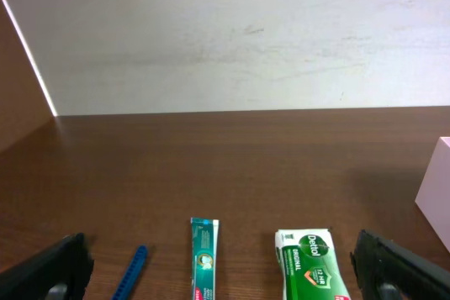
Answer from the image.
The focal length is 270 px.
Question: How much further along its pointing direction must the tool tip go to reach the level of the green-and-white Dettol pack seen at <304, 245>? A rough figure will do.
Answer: about 0.12m

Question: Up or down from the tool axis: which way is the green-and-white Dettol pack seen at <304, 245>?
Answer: down

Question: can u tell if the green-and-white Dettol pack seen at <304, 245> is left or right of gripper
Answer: right

